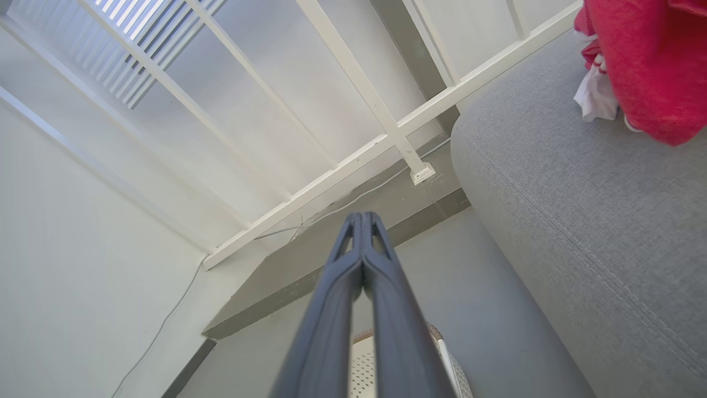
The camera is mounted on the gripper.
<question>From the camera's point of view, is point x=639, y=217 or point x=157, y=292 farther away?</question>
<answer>Point x=157, y=292</answer>
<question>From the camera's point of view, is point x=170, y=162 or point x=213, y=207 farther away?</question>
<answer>Point x=213, y=207</answer>
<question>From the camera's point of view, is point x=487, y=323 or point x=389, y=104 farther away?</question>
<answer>Point x=389, y=104</answer>
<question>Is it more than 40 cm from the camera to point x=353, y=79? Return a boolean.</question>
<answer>True</answer>
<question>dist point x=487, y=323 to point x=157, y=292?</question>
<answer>101.3 cm</answer>
